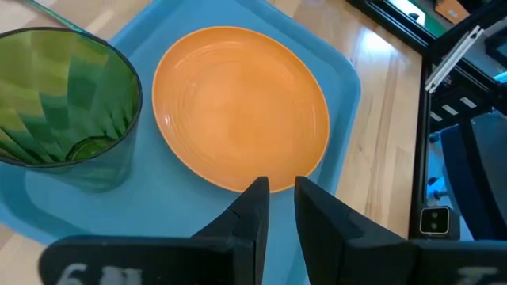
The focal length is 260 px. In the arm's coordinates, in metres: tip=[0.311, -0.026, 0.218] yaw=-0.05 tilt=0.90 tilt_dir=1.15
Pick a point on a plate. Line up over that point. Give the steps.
Plate: at (240, 108)
Spot straight below the gripper: (183, 242)
Error right in the image: about 0.053 m
Error up in the image: about 0.182 m
Image right, in the arm's axes = (cos(yaw), sin(yaw)) = (cos(-0.05), sin(-0.05)) = (0.999, -0.050)
Image up, in the arm's axes = (-sin(yaw), cos(yaw)) = (0.050, 0.999)
Move = error right * image right + error up * image up = 0.053 * (0.999, -0.050) + 0.182 * (0.050, 0.999) = (0.062, 0.179) m
Target = tip + move = (0.311, -0.026) + (0.062, 0.179) = (0.373, 0.153) m
Length of the move = sqrt(0.062^2 + 0.179^2) = 0.189 m
Lined up before the move (within 0.02 m)? 0.189 >= 0.02, so no
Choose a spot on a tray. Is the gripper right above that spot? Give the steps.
Tray: at (164, 203)
Spot straight below the gripper: (183, 242)
Error right in the image: about -0.027 m
Error up in the image: about 0.041 m
Image right, in the arm's axes = (cos(yaw), sin(yaw)) = (cos(-0.05), sin(-0.05)) = (0.999, -0.050)
Image up, in the arm's axes = (-sin(yaw), cos(yaw)) = (0.050, 0.999)
Move = error right * image right + error up * image up = -0.027 * (0.999, -0.050) + 0.041 * (0.050, 0.999) = (-0.025, 0.042) m
Target = tip + move = (0.311, -0.026) + (-0.025, 0.042) = (0.286, 0.016) m
Length of the move = sqrt((-0.025)^2 + 0.042^2) = 0.049 m
Lined up (within 0.02 m)? 0.049 >= 0.02, so no
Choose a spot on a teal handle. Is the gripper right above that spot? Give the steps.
Teal handle: at (53, 13)
Spot straight below the gripper: (183, 242)
Error right in the image: about -0.197 m
Error up in the image: about 0.258 m
Image right, in the arm's axes = (cos(yaw), sin(yaw)) = (cos(-0.05), sin(-0.05)) = (0.999, -0.050)
Image up, in the arm's axes = (-sin(yaw), cos(yaw)) = (0.050, 0.999)
Move = error right * image right + error up * image up = -0.197 * (0.999, -0.050) + 0.258 * (0.050, 0.999) = (-0.184, 0.268) m
Target = tip + move = (0.311, -0.026) + (-0.184, 0.268) = (0.127, 0.242) m
Length of the move = sqrt((-0.184)^2 + 0.268^2) = 0.325 m
Lined up (within 0.02 m)? 0.325 >= 0.02, so no
